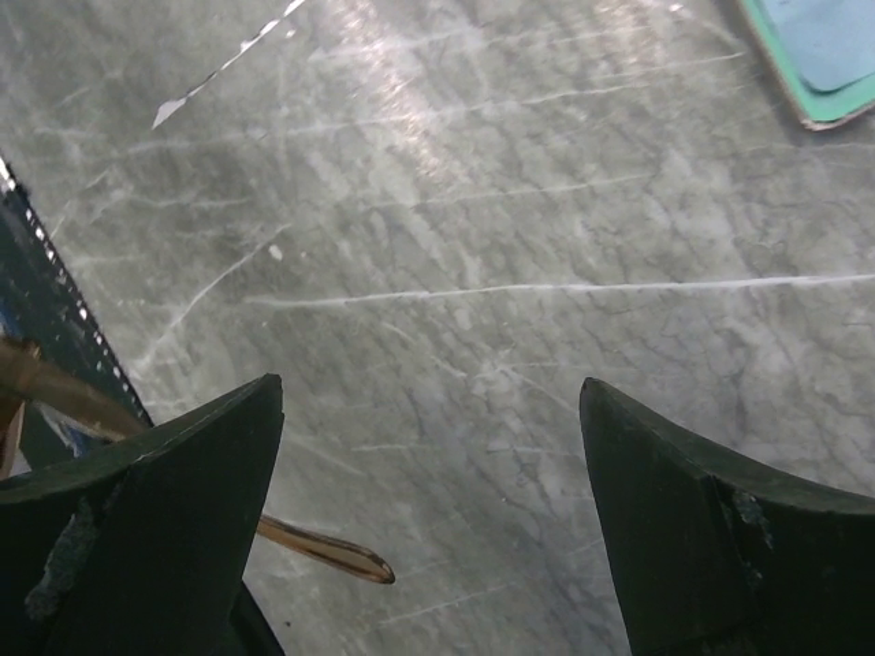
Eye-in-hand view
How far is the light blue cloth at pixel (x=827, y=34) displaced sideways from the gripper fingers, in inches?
right by 4.9
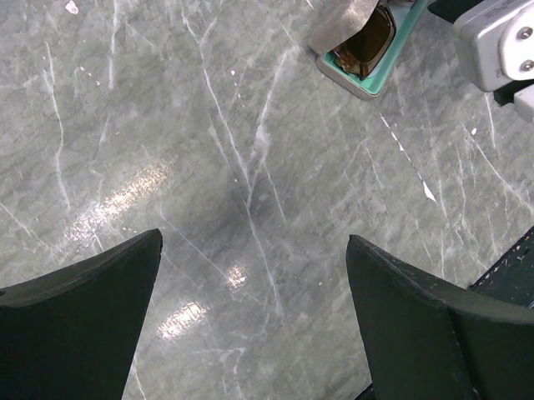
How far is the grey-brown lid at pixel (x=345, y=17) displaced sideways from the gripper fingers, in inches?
right by 2.4
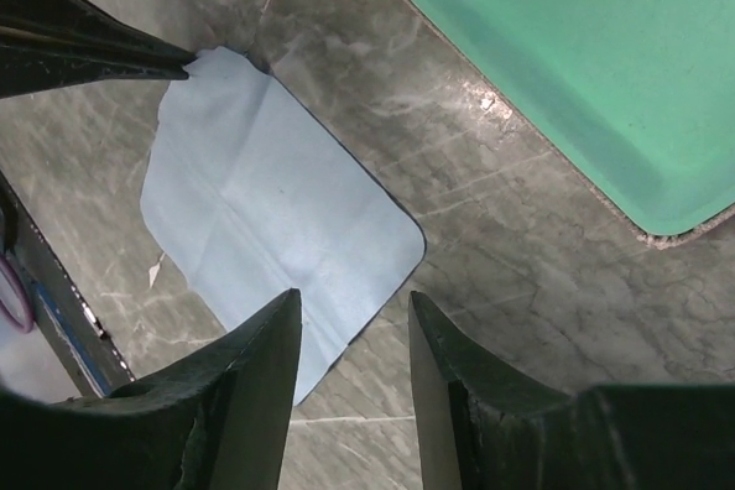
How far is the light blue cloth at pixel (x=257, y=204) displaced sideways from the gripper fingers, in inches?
left by 1.7
